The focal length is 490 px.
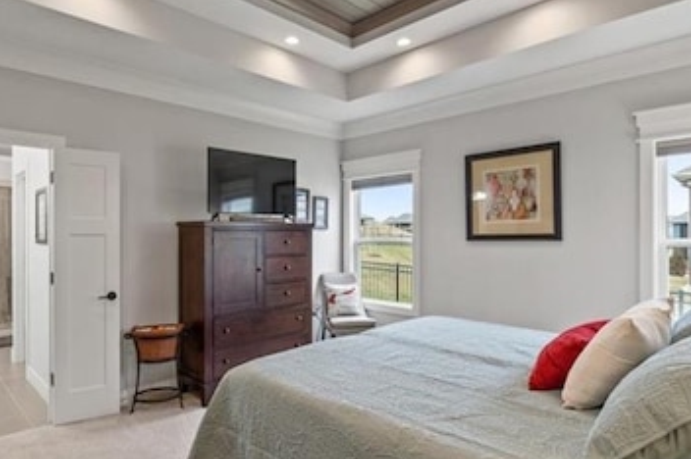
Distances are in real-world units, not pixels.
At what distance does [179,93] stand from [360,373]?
3.06m

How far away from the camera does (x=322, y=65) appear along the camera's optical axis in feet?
14.5

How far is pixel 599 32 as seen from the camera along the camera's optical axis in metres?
3.28

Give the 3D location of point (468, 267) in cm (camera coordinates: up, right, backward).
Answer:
(-36, 112, -465)

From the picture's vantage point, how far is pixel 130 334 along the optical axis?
3715mm

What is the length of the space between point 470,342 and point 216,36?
9.10 feet

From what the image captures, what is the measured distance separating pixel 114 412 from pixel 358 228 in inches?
129

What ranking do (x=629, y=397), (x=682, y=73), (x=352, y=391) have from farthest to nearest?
(x=682, y=73) → (x=352, y=391) → (x=629, y=397)

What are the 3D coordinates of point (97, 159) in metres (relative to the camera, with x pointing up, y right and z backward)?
(0.53, -1.91, -3.58)

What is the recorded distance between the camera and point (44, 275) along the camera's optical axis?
3.97 metres

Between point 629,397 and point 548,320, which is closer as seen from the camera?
point 629,397

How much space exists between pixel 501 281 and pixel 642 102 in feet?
5.65

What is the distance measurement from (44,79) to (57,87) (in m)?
0.10

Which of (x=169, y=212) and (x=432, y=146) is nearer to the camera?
(x=169, y=212)

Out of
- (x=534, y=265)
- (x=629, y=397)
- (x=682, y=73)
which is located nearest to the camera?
(x=629, y=397)

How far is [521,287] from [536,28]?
2.05 metres

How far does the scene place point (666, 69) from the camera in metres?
3.61

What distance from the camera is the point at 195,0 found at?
10.5 feet

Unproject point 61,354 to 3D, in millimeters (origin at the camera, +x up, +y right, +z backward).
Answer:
(-913, -2088, -3375)

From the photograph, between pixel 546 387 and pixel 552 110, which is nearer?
pixel 546 387

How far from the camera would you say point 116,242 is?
3.69m

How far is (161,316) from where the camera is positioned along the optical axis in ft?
13.4

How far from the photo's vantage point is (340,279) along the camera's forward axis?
531cm
